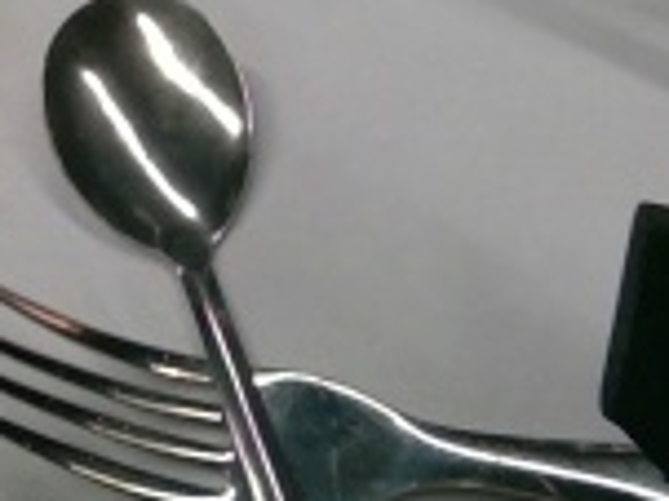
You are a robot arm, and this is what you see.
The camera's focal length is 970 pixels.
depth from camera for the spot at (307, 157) About 17.4 centimeters
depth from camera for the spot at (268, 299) About 15.7 centimeters
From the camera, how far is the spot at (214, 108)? About 16.7 centimeters
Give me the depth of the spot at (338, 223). About 16.6 centimeters
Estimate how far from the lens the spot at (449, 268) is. About 16.2 centimeters
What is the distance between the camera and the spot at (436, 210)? About 16.9 centimeters
